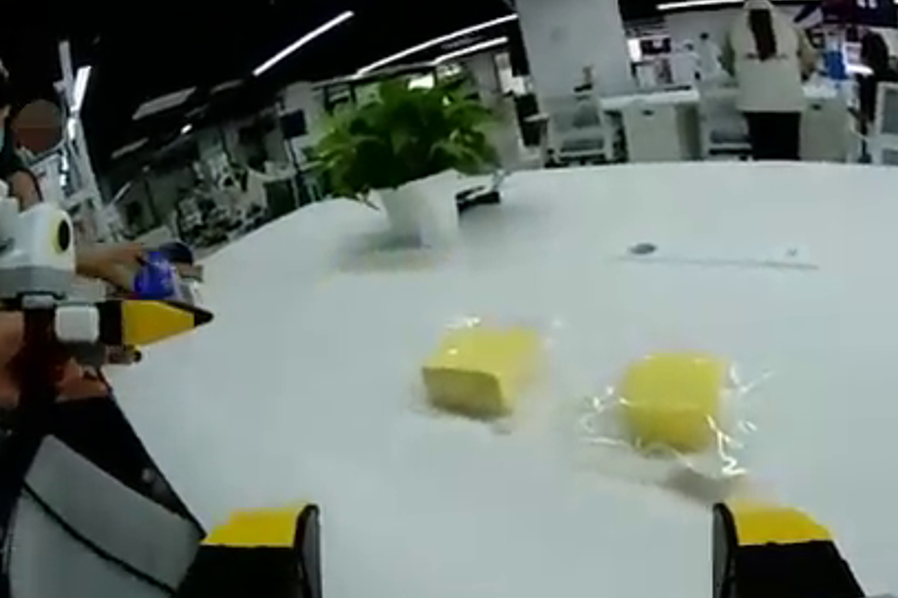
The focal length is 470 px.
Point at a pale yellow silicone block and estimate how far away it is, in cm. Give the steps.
Position in the image: (479, 367)
Edge pixels: (422, 371), (532, 371)
Size in the image = 532 - 422 = 110 px
True size ~ 10.0 cm
Depth = focal length * true size / size in the image = 470 * 10.0 / 110 = 42.7 cm
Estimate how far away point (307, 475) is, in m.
0.368
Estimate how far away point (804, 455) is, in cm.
27.0
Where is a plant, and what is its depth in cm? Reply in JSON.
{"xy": [411, 135], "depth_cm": 77.5}
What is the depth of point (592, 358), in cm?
44.4
